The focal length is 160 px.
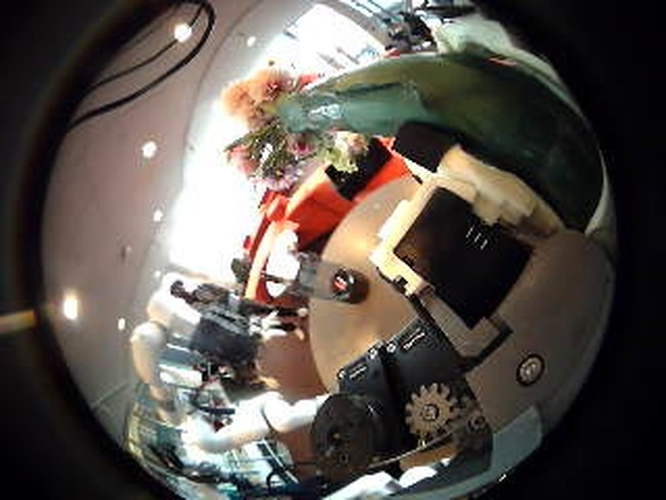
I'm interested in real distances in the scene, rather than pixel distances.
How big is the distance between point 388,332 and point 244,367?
397 millimetres

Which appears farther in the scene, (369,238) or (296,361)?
(296,361)

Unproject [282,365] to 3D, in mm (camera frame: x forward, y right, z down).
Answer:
(2090, -734, 1914)

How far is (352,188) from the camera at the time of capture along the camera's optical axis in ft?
2.877

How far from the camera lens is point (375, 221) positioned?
0.590m

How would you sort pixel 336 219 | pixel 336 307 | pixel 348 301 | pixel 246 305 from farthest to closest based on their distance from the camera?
pixel 336 219
pixel 246 305
pixel 336 307
pixel 348 301

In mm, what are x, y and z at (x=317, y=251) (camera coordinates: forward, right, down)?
(2279, -151, 70)

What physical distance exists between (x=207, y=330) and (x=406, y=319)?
494mm

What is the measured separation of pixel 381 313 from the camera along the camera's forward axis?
450 millimetres

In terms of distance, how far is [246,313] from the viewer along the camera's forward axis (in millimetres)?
1551

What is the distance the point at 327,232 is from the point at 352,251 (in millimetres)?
1588

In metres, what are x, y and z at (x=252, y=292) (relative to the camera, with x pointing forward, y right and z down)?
(2.752, -1.420, 0.881)

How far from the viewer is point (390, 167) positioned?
78.6 cm

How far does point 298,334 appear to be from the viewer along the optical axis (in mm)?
1985

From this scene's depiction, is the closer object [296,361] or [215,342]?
[215,342]

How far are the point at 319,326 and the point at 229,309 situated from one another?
4.162 ft

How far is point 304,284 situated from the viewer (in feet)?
1.375

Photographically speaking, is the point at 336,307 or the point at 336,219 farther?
the point at 336,219

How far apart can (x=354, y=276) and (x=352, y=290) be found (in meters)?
0.048

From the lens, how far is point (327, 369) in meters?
0.523

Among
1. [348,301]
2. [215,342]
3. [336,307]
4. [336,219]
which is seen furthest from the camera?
[336,219]

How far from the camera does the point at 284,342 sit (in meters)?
2.242

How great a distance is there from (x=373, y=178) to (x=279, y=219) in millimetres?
2113
